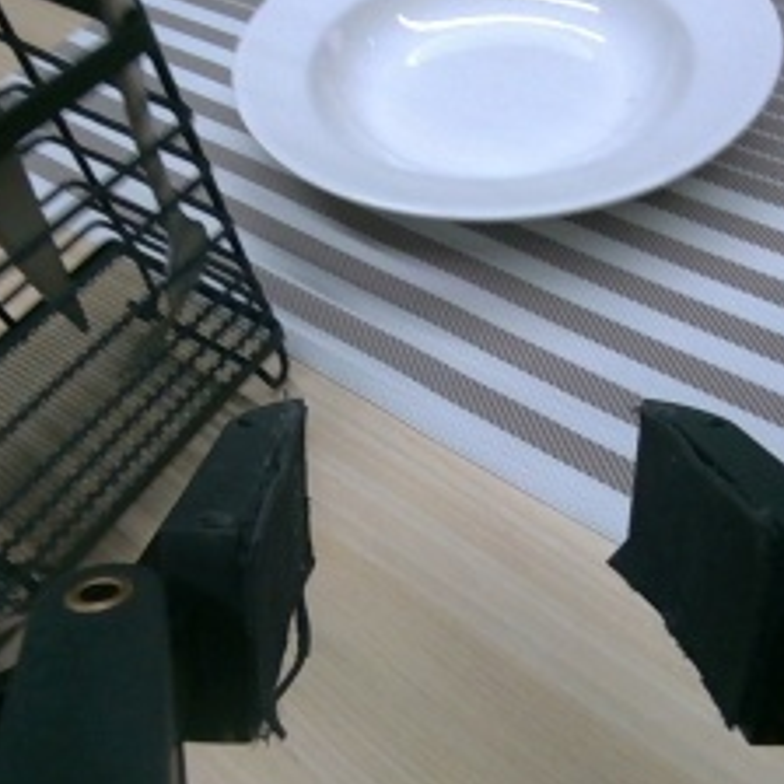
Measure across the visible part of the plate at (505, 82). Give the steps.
Actual span: about 18.9 cm
Opposite edges: (236, 103), (764, 103)
Apparent span = 764 - 236 = 528 px
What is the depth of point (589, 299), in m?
0.263
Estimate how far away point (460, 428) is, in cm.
24.0
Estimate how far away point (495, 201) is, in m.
0.249
